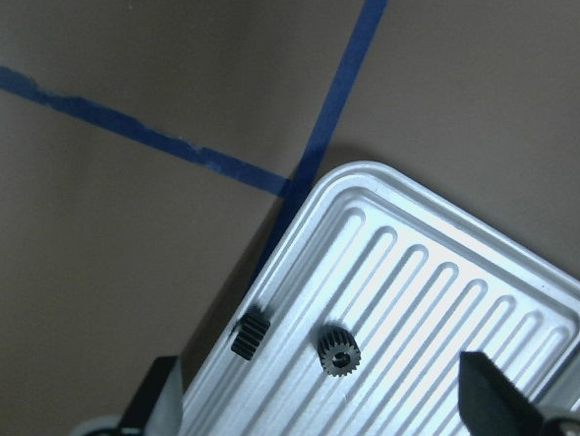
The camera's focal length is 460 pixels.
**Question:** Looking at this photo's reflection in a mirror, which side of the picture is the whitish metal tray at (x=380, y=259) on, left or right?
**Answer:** Left

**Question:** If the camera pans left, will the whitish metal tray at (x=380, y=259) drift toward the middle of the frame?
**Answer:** No

